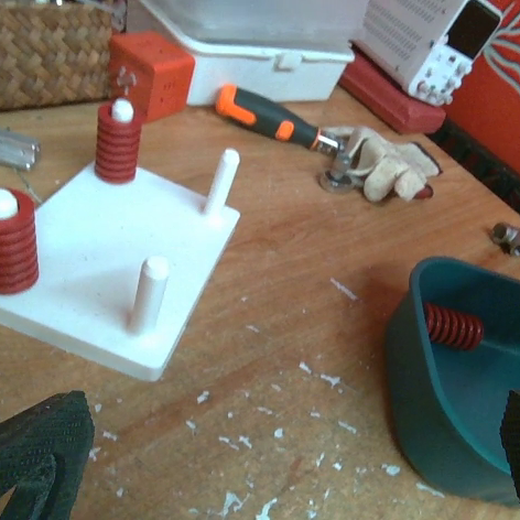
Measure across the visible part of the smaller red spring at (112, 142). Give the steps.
Physical span ≈ 2.8 cm
Edge pixels: (96, 141), (138, 145)
Apparent span = √((138 - 96)² + (145 - 141)²) = 42 px
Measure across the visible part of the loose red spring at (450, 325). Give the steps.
Physical span ≈ 2.8 cm
Edge pixels: (445, 345), (455, 311)
Apparent span = √((455 - 445)² + (345 - 311)²) = 35 px
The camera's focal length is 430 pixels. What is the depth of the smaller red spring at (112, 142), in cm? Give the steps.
Depth = focal length · physical span / apparent span = 430 · 2.8 / 42 = 28.7 cm
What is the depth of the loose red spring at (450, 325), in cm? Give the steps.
Depth = focal length · physical span / apparent span = 430 · 2.8 / 35 = 34.4 cm
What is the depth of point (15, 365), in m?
0.22
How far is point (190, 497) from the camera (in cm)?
21.2
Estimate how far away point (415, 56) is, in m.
0.60
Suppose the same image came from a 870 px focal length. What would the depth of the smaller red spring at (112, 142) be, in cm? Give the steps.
Depth = focal length · physical span / apparent span = 870 · 2.8 / 42 = 58.0 cm
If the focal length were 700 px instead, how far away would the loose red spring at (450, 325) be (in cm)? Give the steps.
Depth = focal length · physical span / apparent span = 700 · 2.8 / 35 = 56.0 cm
